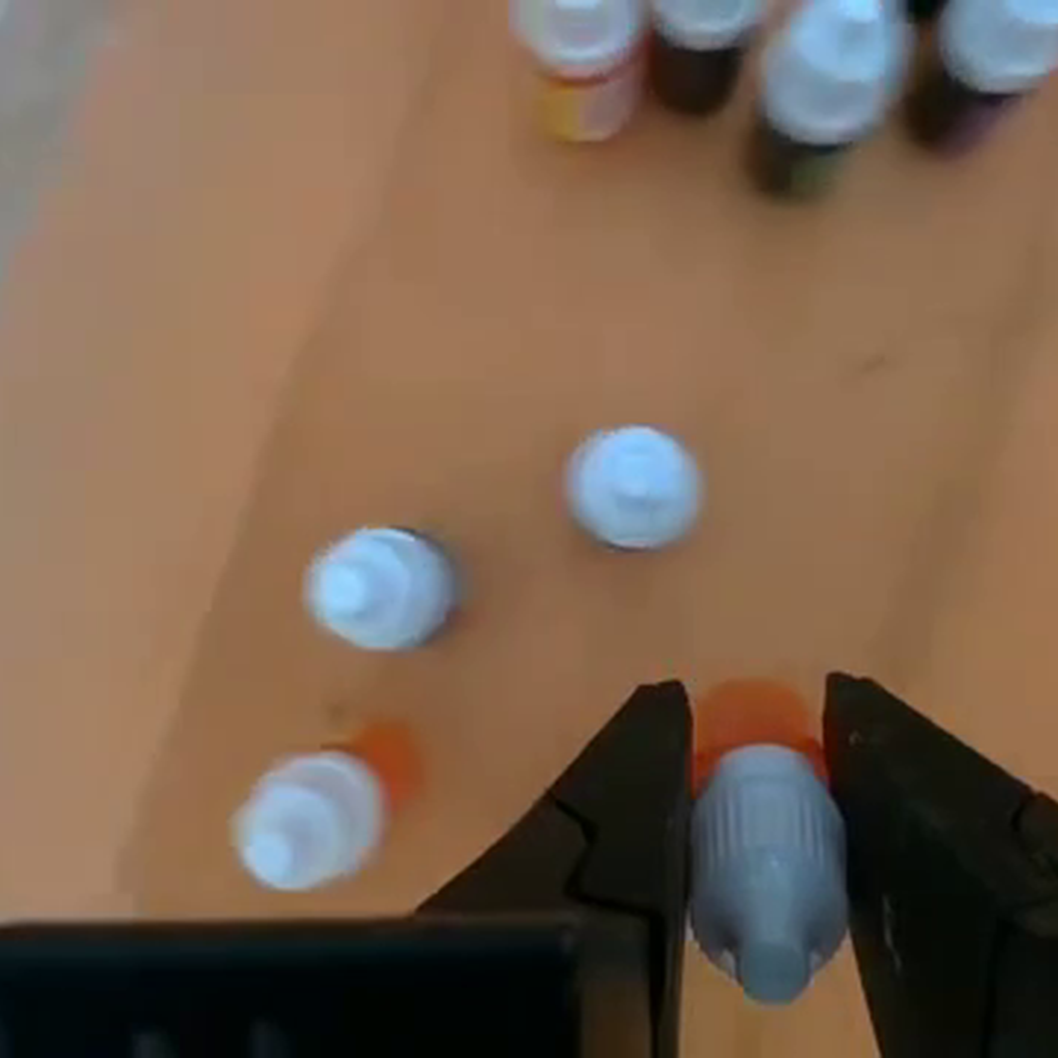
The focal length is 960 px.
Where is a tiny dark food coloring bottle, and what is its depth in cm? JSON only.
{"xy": [692, 77], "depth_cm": 16.1}
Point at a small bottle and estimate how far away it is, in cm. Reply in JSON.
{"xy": [836, 57], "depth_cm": 13.4}
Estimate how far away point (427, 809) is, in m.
0.17
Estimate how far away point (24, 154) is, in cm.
16.9
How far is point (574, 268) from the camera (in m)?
0.17
